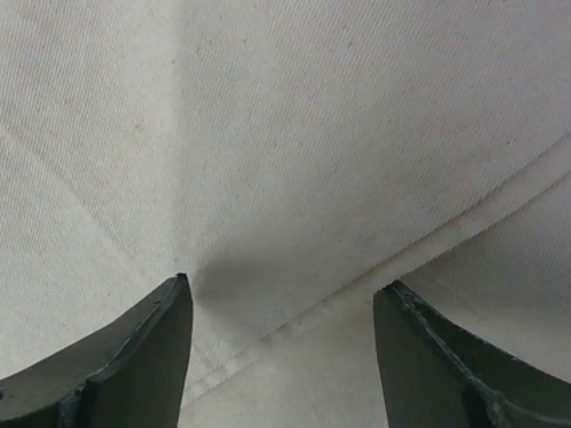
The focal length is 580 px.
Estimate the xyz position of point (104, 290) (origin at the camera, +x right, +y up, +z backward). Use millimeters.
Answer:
(-54, -23, -172)

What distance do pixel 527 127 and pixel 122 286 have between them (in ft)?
0.383

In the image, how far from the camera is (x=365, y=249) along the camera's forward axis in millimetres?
148

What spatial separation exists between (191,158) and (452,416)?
0.098m

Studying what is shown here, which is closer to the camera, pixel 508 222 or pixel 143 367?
pixel 143 367

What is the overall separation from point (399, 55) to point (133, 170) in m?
0.074

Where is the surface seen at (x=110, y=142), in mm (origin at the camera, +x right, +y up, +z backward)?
(-46, 19, -153)

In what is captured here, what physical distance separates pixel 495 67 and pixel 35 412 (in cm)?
11.4

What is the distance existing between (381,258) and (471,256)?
22 millimetres

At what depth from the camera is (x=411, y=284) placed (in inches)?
5.94

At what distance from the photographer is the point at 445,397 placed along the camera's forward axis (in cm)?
8.0

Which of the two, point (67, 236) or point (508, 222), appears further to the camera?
point (67, 236)

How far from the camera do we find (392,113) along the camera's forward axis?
13.5 centimetres

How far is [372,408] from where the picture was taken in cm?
15.9

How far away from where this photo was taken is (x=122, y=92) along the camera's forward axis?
0.489 feet

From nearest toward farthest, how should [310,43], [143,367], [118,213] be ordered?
[143,367]
[310,43]
[118,213]

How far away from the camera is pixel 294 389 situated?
16.6 centimetres

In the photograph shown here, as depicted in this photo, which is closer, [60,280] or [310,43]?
[310,43]

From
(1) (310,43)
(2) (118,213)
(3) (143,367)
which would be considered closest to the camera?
(3) (143,367)

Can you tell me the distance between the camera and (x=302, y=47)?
0.136 metres

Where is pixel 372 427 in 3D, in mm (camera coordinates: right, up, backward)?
(24, -60, -160)

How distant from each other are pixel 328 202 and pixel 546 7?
6.5cm

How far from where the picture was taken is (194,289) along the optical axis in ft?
0.536
